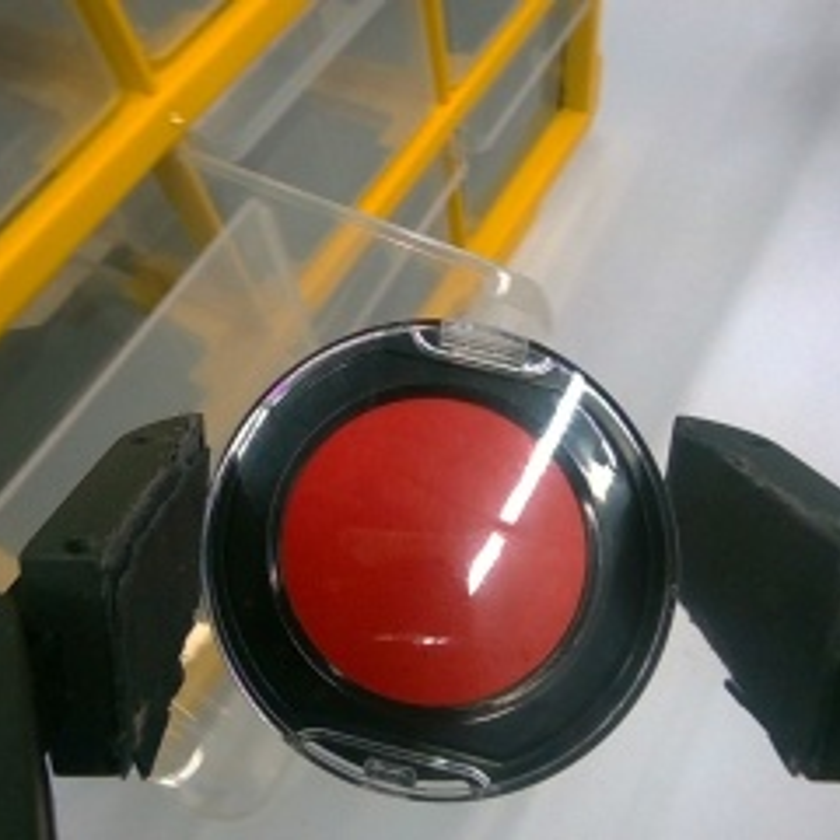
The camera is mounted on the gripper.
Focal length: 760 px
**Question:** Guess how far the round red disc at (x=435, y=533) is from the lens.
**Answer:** Its depth is about 84 millimeters.

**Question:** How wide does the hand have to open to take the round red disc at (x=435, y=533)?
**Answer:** Maybe 34 millimeters.

